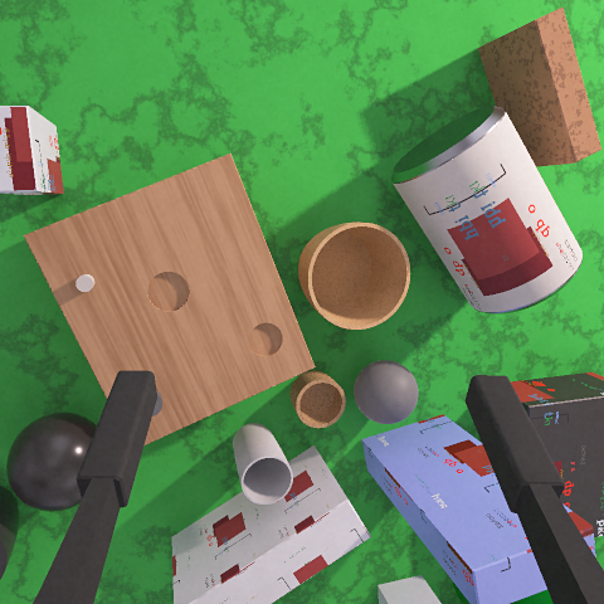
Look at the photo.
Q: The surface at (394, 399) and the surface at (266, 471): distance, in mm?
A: 98 mm
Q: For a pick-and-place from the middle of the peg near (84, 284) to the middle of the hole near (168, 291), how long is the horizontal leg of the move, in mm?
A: 44 mm
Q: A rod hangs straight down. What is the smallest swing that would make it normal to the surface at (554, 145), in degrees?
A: 90°
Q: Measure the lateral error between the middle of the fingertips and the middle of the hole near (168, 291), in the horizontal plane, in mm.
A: 37 mm
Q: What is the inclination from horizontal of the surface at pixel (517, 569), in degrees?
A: 0°
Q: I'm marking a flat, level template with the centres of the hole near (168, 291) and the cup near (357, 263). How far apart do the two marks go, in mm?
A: 112 mm
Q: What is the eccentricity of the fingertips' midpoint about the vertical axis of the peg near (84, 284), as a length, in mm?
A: 80 mm
